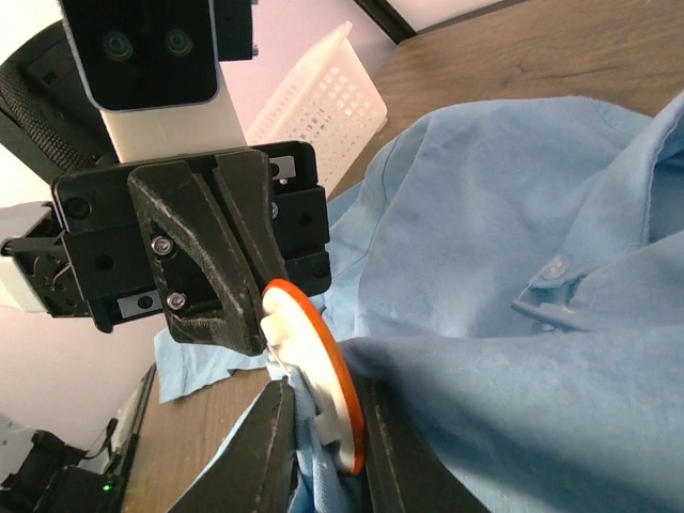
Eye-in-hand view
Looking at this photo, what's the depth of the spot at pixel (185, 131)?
15.5 centimeters
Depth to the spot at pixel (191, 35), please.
13.4 centimeters
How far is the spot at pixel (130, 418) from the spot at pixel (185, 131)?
67.2 centimeters
